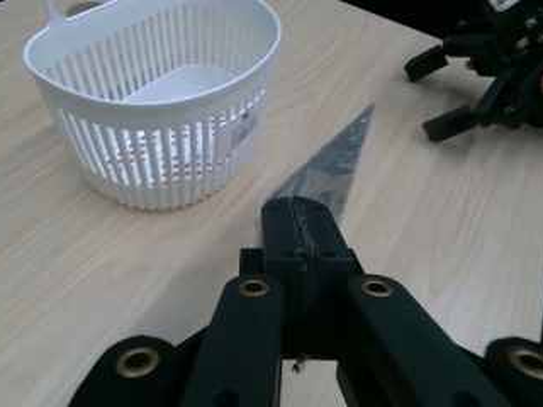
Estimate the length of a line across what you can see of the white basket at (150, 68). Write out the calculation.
Actual size ≈ 12.9 cm
Edges: (46, 104), (265, 104)
Size in pixels = 265 − 46 = 219 px
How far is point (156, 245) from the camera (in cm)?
25.0
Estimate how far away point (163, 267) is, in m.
0.240
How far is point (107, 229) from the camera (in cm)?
25.2
